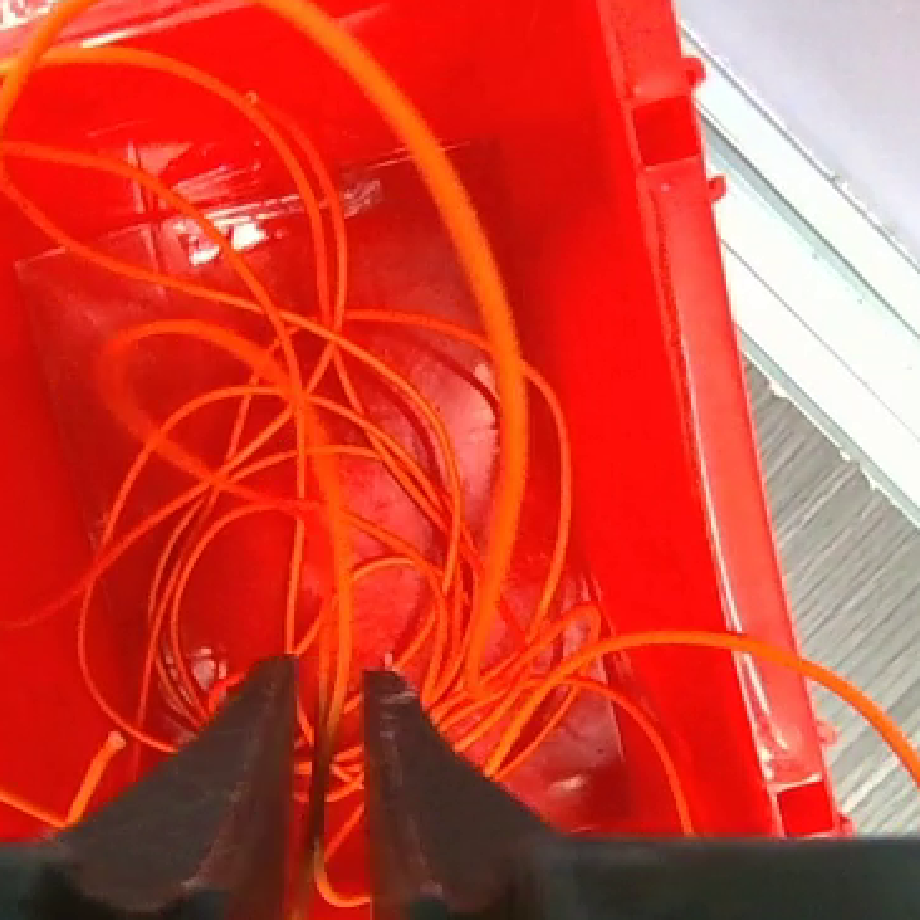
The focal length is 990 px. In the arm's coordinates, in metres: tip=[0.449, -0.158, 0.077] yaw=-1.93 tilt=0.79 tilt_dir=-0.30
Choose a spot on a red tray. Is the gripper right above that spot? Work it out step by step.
Red tray: at (559, 84)
Going straight down, the gripper lands at: (345, 644)
Gap right in the image ≈ 0.032 m
Gap up in the image ≈ 0.086 m
Image right, in the arm's axes = (cos(yaw), sin(yaw)) = (cos(-1.93), sin(-1.93)) = (-0.352, -0.936)
Image up, in the arm's axes = (-sin(yaw), cos(yaw)) = (0.936, -0.352)
Move = gap right × image right + gap up × image up = 0.032 × (-0.352, -0.936) + 0.086 × (0.936, -0.352) = (0.069, -0.060) m
Target = tip + move = (0.449, -0.158) + (0.069, -0.060) = (0.518, -0.218) m
Length of the move = √(0.069² + (-0.060)²) = 0.091 m
Lined up (within 0.02 m)? 0.091 ≥ 0.02, so no
